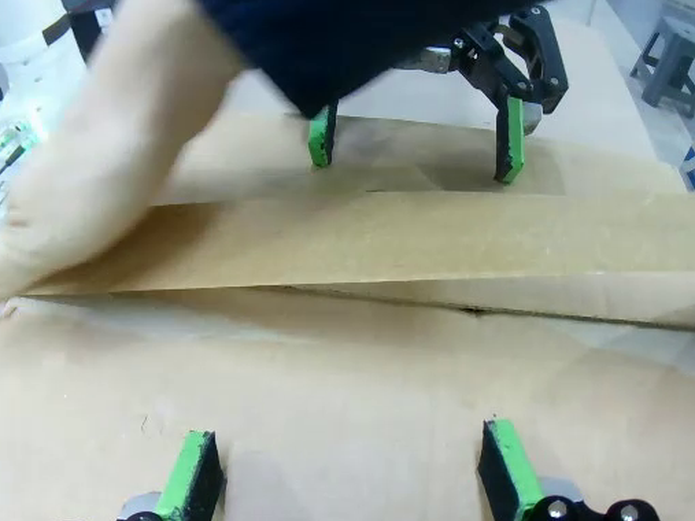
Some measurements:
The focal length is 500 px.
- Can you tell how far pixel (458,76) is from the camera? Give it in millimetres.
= 487
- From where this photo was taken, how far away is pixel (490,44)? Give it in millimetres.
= 232
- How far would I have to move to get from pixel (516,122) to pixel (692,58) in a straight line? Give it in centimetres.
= 220.2
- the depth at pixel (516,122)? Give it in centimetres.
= 22.3
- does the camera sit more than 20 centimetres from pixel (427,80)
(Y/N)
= Y
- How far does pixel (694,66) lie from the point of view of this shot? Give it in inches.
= 70.9
